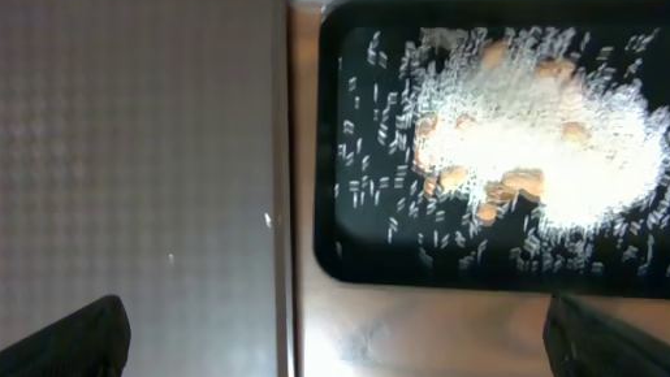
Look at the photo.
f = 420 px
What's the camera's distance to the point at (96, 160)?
0.321 meters.
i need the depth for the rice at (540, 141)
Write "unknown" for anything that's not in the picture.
0.291 meters.
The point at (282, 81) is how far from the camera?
0.306 meters.
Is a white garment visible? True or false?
False.
